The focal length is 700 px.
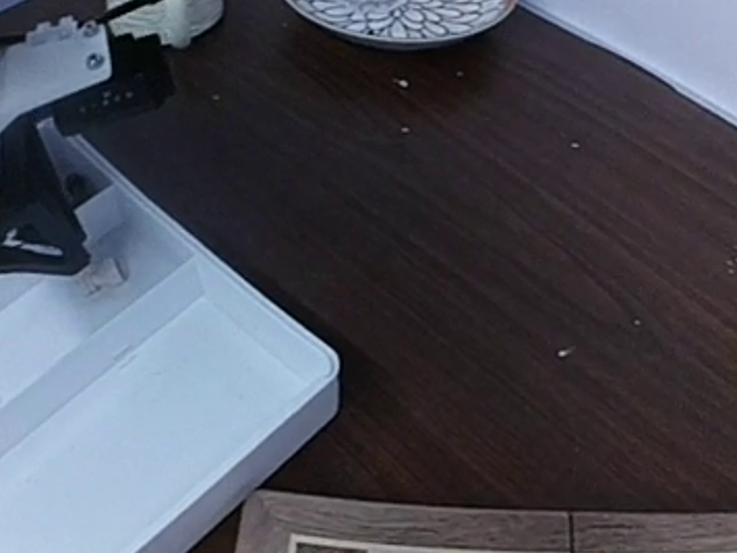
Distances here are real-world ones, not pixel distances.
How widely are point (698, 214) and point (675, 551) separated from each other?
0.830ft

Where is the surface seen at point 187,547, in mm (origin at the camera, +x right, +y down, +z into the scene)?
(-83, 124, 298)

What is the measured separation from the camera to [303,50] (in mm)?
544

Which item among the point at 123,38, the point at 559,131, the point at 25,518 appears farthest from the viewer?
the point at 559,131

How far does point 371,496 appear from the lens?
32.3 cm

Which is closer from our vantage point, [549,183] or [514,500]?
[514,500]

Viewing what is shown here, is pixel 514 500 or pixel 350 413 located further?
pixel 350 413

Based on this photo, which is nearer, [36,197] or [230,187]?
[36,197]

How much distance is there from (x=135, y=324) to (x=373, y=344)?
127mm

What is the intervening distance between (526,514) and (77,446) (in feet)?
0.714

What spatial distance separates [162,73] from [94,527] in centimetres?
20.8

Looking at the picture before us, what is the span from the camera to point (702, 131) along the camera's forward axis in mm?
506

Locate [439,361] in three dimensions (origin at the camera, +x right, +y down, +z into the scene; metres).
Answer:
(0.038, 0.045, 0.372)

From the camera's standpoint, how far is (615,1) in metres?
0.563

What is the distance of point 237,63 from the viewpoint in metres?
0.532

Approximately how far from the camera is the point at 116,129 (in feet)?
1.572

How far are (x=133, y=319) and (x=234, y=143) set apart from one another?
0.167m

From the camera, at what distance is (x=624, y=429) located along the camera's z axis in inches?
13.67

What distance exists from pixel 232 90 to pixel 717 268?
0.367 metres

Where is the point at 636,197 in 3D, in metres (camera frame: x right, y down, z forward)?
(0.183, -0.052, 0.455)

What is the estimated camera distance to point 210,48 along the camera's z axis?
543mm

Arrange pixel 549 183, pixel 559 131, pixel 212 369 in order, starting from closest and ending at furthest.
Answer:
pixel 212 369, pixel 549 183, pixel 559 131

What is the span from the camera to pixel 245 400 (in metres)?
0.349
